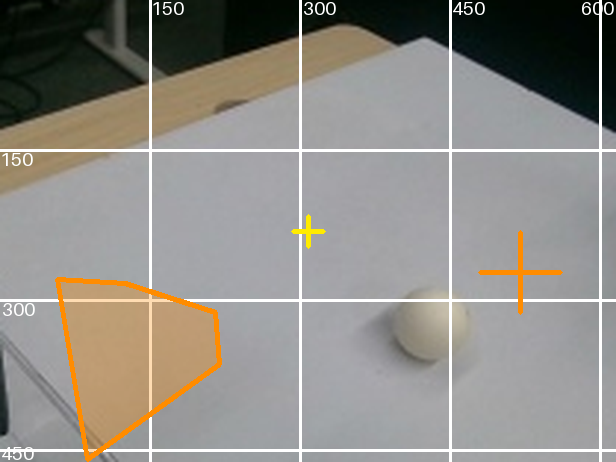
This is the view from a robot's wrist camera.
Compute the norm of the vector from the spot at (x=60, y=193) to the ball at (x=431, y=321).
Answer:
About 10.0 inches.
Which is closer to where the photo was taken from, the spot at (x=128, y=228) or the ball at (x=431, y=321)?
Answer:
The ball at (x=431, y=321).
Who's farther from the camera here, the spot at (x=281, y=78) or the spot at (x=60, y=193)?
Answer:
The spot at (x=281, y=78).
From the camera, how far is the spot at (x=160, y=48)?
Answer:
About 84.7 inches.
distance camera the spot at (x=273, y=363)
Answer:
About 13.5 inches.
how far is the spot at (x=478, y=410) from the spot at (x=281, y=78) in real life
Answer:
About 15.5 inches.
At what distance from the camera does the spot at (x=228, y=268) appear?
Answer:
About 15.5 inches.
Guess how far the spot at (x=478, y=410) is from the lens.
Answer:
About 13.6 inches.
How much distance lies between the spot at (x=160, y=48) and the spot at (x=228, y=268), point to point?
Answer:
About 75.7 inches.
